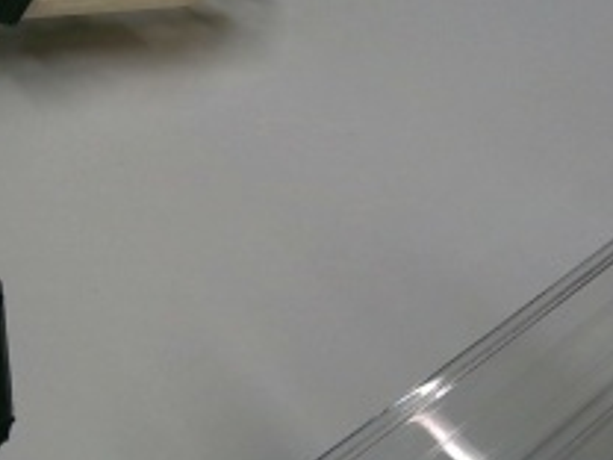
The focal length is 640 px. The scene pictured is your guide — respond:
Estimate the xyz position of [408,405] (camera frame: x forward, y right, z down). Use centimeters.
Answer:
(18.9, 2.9, 5.1)

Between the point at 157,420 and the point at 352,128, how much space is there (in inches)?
5.81

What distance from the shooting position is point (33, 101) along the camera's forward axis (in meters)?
0.330

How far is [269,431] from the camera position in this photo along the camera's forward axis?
18.8 cm

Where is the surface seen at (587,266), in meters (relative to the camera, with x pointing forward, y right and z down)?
(0.214, 0.090, 0.012)

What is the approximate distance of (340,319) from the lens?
0.698ft

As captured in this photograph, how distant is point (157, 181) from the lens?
0.272 m

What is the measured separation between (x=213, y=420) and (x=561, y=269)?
0.122 metres

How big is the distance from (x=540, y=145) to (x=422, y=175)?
1.83 inches

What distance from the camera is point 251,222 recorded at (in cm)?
24.8

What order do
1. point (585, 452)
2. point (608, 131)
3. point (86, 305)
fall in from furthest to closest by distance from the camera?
1. point (608, 131)
2. point (86, 305)
3. point (585, 452)

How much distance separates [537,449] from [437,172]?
113mm

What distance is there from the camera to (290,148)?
275mm

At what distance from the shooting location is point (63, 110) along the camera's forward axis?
0.320 m

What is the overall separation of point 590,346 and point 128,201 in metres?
0.180

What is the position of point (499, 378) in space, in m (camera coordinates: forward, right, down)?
(0.192, 0.056, 0.044)

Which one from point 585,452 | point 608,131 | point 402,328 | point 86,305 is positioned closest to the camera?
point 585,452

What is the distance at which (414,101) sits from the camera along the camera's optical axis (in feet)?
0.936

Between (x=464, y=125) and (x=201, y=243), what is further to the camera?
(x=464, y=125)

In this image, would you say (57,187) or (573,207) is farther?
(57,187)

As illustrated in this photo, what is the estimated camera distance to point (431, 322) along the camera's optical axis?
8.17 inches

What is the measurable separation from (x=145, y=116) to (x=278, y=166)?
81 mm

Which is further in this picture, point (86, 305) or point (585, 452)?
point (86, 305)
